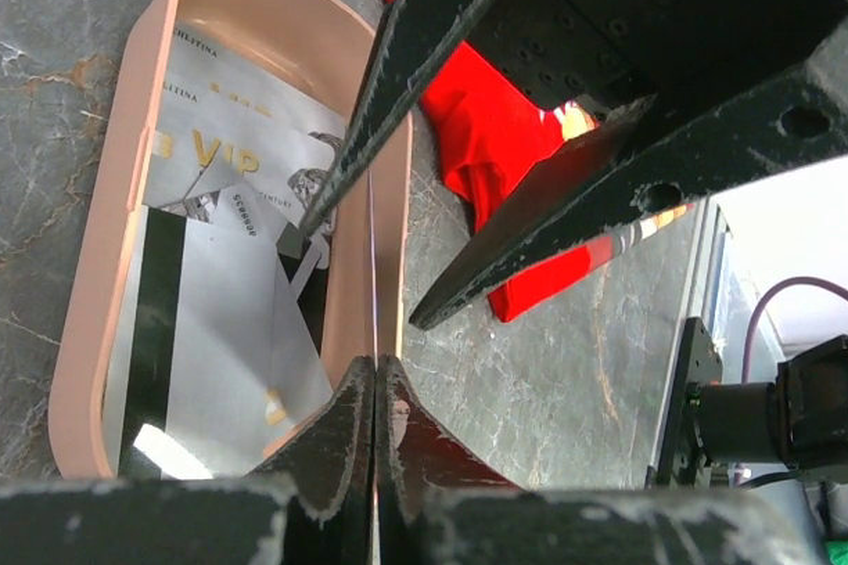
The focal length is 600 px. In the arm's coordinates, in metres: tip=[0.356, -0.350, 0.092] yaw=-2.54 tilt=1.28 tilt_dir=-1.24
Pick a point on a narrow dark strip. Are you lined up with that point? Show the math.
Narrow dark strip: pixel (147, 389)
Going straight down, the gripper lands at: (239, 396)
Offset right in the image: about -0.031 m
Offset up in the image: about -0.002 m
Image right, in the arm's axes = (cos(yaw), sin(yaw)) = (cos(-2.54), sin(-2.54)) = (-0.824, -0.566)
Image up, in the arm's axes = (-sin(yaw), cos(yaw)) = (0.566, -0.824)
Move = offset right * image right + offset up * image up = -0.031 * (-0.824, -0.566) + (-0.002) * (0.566, -0.824) = (0.024, 0.019) m
Target = tip + move = (0.356, -0.350) + (0.024, 0.019) = (0.380, -0.331) m
Length of the move = sqrt(0.024^2 + 0.019^2) = 0.031 m
Lined up (within 0.02 m)? 0.031 >= 0.02, so no
